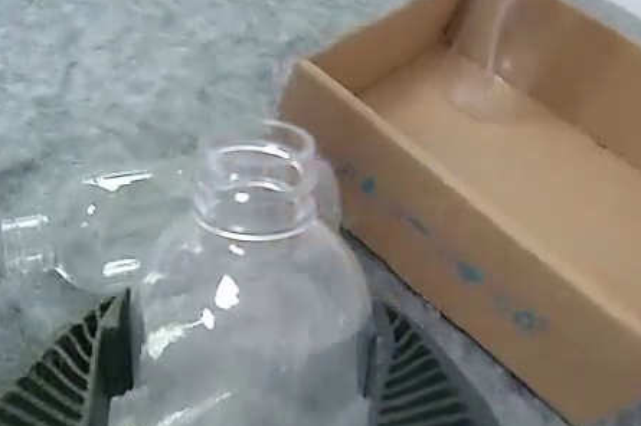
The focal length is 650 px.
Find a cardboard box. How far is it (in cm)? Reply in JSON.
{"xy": [467, 203], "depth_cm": 22.3}
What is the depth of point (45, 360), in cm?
10.6
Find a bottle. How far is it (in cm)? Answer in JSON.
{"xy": [249, 310], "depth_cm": 11.8}
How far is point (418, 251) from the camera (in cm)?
25.7
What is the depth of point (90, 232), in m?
0.258
